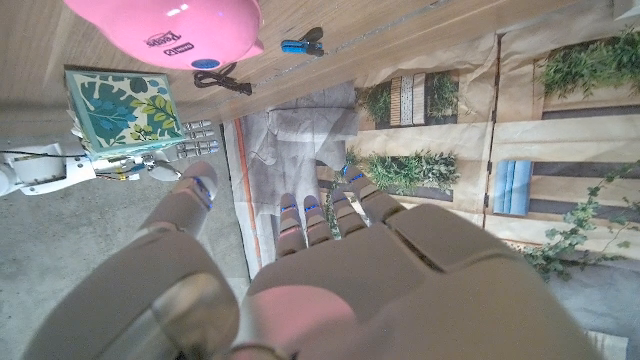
Input: does the pink press at x=171, y=34 sit further than 13 inches away from the lens
Output: No.
Input: does the teal floral tissue box at x=118, y=108 sit further than 8 inches away from the lens
Output: Yes.
Input: does the clip at x=303, y=44 sit further than 22 inches away from the lens
Output: No.
Input: does the spot at pixel x=324, y=184 sit further than 80 inches away from the lens
Output: No.
Input: does the spot at pixel x=524, y=249 sit further than 30 inches away from the lens
Output: No.
